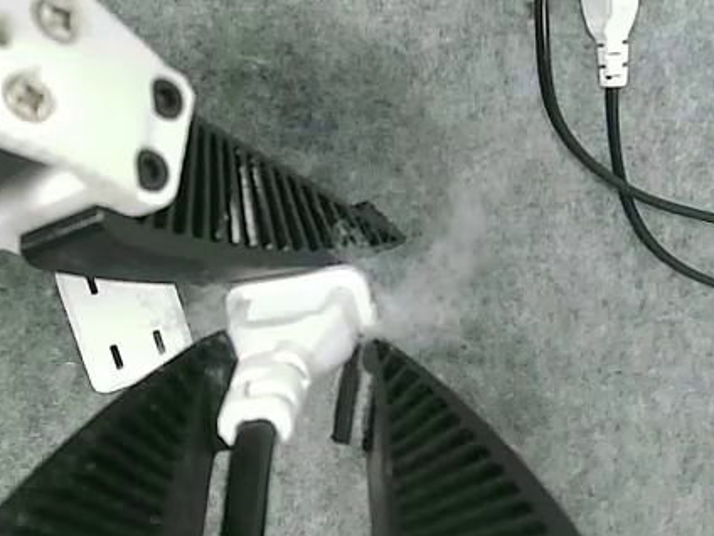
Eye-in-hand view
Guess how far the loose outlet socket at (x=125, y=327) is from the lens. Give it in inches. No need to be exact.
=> Approx. 9 in.
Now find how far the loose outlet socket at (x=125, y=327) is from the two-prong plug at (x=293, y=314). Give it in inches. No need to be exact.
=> Approx. 4 in.
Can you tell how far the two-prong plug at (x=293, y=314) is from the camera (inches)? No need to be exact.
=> Approx. 5 in.
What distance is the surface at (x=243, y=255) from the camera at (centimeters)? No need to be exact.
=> Approx. 13 cm.
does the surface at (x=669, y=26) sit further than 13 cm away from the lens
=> Yes.
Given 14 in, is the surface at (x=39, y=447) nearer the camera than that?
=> Yes.
